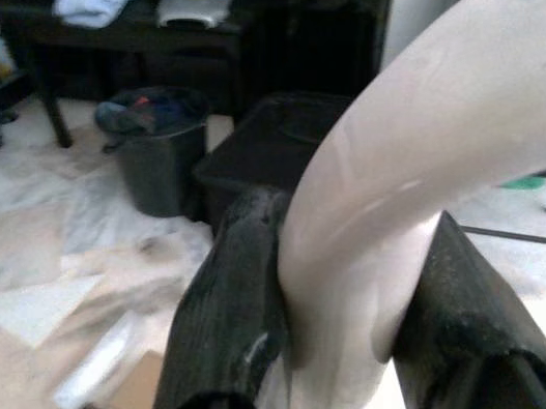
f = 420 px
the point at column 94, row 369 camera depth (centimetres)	76
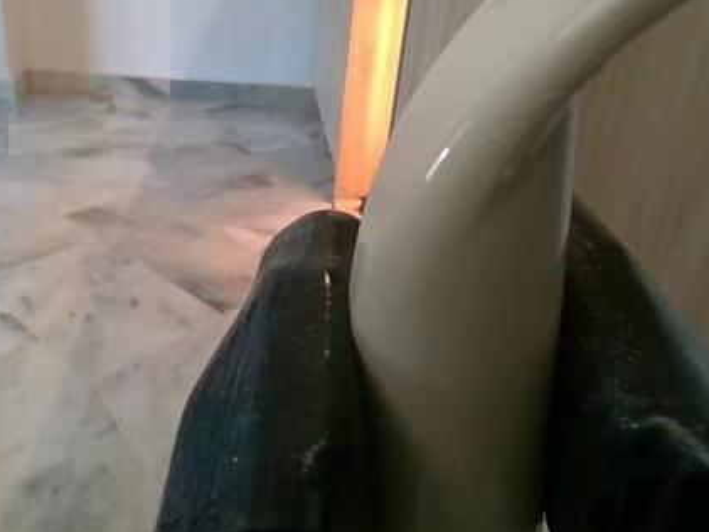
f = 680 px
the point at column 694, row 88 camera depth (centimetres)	76
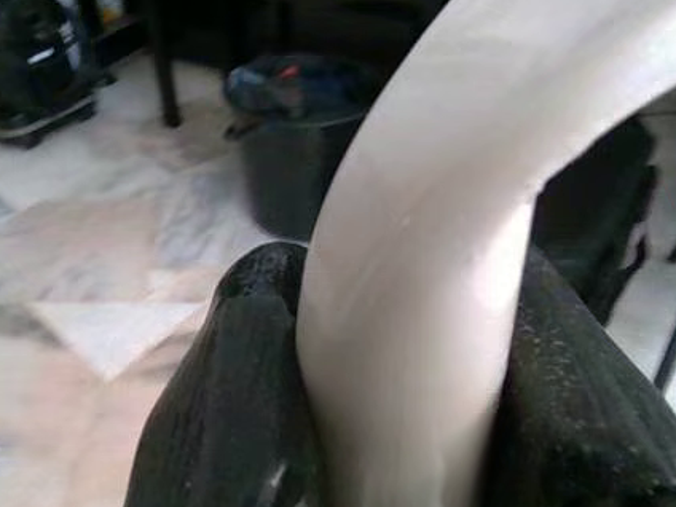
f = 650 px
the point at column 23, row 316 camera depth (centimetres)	102
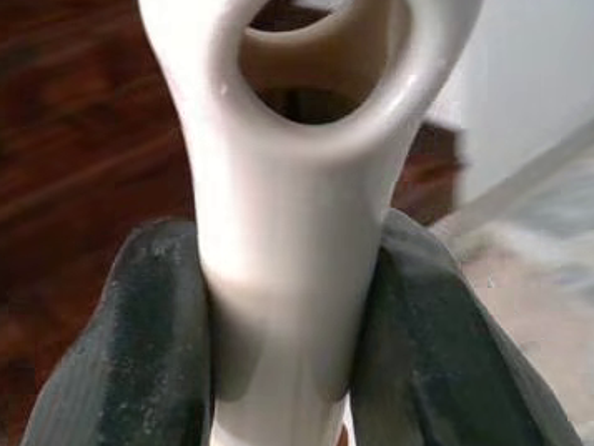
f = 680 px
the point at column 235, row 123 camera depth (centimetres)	6
